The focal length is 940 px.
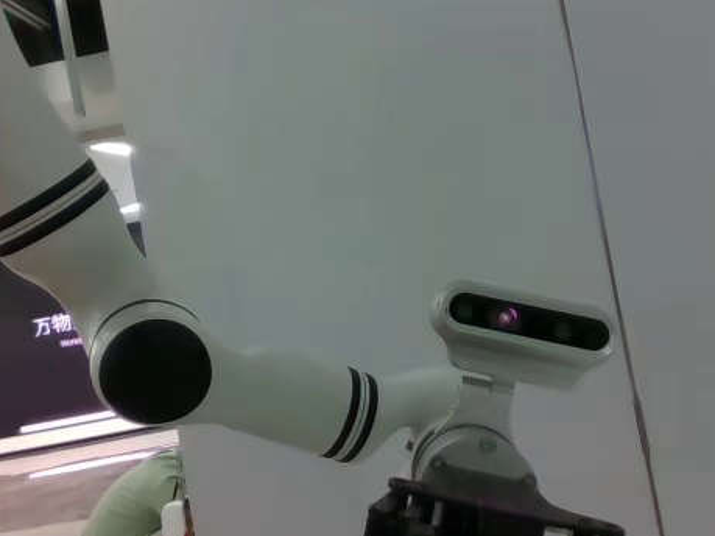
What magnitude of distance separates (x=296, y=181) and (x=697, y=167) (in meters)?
0.32

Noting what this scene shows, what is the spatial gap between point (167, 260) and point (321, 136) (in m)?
0.16

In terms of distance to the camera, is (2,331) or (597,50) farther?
(2,331)

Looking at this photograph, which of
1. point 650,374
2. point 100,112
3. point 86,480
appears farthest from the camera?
point 86,480

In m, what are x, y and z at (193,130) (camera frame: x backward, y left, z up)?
(-0.766, 0.133, 0.112)

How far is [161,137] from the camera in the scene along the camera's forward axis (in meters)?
0.77

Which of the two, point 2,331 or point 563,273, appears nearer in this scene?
point 563,273

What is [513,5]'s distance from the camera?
2.513ft

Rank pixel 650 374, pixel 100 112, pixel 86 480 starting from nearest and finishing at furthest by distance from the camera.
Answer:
pixel 650 374 < pixel 100 112 < pixel 86 480

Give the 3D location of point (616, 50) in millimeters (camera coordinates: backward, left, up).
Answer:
(-761, -208, 175)

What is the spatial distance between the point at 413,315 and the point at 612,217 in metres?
0.18

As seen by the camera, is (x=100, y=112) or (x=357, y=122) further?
(x=100, y=112)

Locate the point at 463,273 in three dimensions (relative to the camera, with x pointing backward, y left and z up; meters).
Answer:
(-0.758, -0.085, -0.004)

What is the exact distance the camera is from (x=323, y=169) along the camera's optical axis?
0.76 m

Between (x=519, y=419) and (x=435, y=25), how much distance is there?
1.068 ft

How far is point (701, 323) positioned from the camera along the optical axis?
29.51 inches

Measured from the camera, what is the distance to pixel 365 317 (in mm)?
758

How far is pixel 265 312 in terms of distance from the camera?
75.9 cm

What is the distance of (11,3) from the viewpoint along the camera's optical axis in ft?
10.88

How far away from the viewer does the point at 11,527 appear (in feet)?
12.09

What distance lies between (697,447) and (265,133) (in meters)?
0.42

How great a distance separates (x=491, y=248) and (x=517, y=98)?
0.405 ft

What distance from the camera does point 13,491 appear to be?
3945 mm
